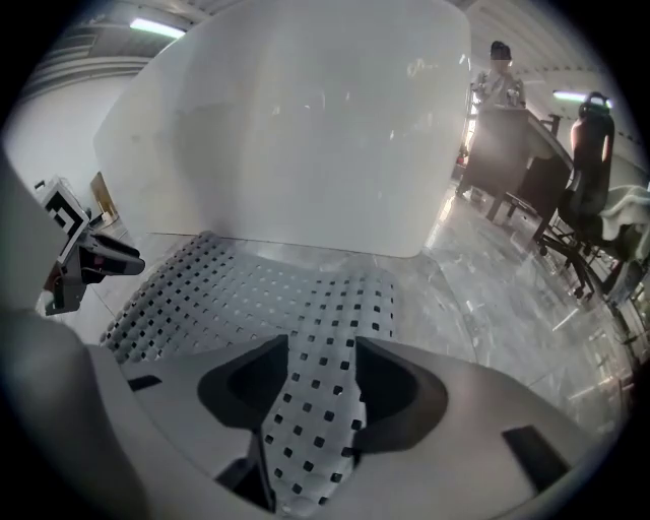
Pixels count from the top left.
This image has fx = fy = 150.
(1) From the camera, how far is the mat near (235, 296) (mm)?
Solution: 250 mm
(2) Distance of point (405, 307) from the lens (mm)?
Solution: 242 mm
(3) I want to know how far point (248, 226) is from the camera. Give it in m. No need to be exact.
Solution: 0.36 m
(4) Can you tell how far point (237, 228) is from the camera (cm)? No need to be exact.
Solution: 37 cm
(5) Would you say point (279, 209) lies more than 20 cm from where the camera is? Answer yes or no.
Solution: Yes
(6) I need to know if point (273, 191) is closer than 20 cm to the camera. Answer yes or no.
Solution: No
